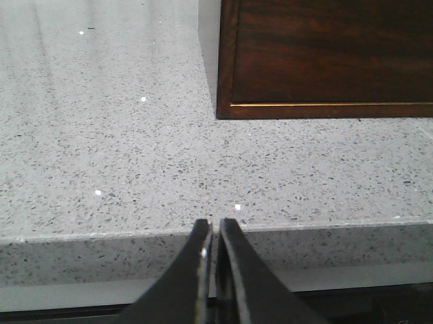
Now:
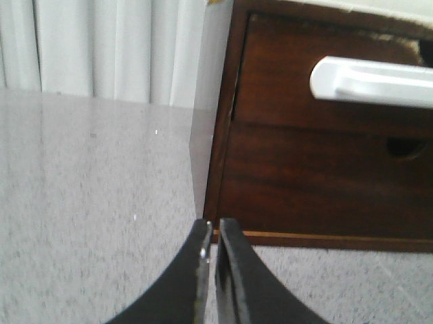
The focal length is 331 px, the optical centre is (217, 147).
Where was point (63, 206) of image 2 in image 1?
[65, 92]
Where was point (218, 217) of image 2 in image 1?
[235, 87]
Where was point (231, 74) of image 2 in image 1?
out of view
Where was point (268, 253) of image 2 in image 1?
[292, 124]
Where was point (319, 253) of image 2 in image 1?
[351, 122]
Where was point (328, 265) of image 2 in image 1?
[361, 132]
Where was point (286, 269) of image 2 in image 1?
[314, 138]
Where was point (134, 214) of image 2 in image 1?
[143, 97]
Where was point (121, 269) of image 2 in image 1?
[132, 145]
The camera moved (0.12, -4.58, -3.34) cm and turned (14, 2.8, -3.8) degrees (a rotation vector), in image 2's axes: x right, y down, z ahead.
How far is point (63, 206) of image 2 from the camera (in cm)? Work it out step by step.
Same point in image 1: (65, 92)
Lens distortion: small
Without the rotation = (65, 92) rotated by (-14, -2.8, 3.8) degrees = (49, 162)
Disparity in y = 162 - 206 = -44 px
Pixels from centre = 162 - 147 = 15 px
Depth = (focal length * move down - pixels from centre * move ahead) / disparity = (331 * (-4.58) - 15 * (-3.34)) / (-44) = (-1515.98 - (-50.1)) / (-44) = -1465.88 / (-44) = 33.3 cm
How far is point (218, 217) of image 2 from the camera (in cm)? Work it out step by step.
Same point in image 1: (235, 87)
Lens distortion: small
Without the rotation = (235, 87) rotated by (-14, -2.8, 3.8) degrees = (220, 169)
Disparity in y = 169 - 217 = -48 px
Pixels from centre = 169 - 147 = 22 px
Depth = (focal length * move down - pixels from centre * move ahead) / disparity = (331 * (-4.58) - 22 * (-3.34)) / (-48) = (-1515.98 - (-73.48)) / (-48) = -1442.5 / (-48) = 30.1 cm
